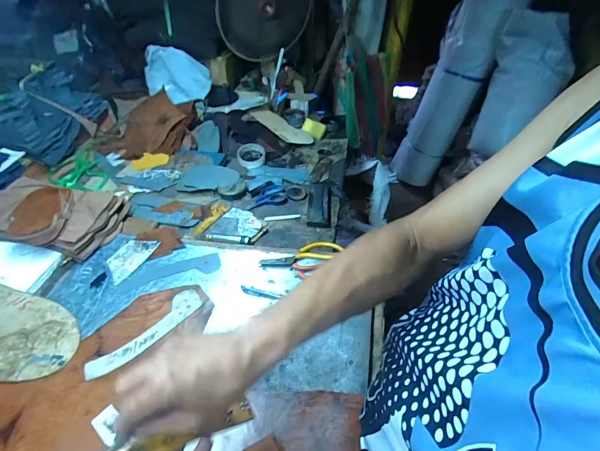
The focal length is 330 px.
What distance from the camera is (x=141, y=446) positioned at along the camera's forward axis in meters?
0.316

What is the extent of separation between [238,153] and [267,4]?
42.0cm

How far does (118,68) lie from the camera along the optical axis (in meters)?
1.309

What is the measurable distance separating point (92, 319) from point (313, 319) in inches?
19.29

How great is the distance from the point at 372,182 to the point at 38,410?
3.473 feet

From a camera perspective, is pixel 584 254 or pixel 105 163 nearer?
pixel 584 254

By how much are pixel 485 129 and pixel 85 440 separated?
1960 mm

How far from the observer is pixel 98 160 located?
1.023 meters

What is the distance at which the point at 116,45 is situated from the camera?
1.271 metres

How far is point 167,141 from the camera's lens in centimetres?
105.3

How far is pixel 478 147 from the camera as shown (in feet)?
5.887

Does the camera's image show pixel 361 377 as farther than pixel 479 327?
Yes

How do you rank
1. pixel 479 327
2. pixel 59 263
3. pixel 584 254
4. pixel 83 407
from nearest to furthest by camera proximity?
pixel 584 254 → pixel 479 327 → pixel 83 407 → pixel 59 263

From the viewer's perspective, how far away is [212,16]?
0.958m

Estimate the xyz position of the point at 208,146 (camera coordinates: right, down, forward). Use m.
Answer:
(-0.279, -0.239, 1.003)

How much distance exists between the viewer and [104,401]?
1.618ft

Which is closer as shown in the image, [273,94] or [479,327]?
[479,327]

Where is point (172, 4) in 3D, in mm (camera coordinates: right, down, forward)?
(-392, -680, 1012)

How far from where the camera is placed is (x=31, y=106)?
96.6 cm

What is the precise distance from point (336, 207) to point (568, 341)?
0.657 metres

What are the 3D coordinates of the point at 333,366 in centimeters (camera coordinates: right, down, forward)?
(5.3, 22.0, 51.7)

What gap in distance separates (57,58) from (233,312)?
1272 mm

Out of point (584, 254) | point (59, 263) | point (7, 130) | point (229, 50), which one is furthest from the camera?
point (229, 50)
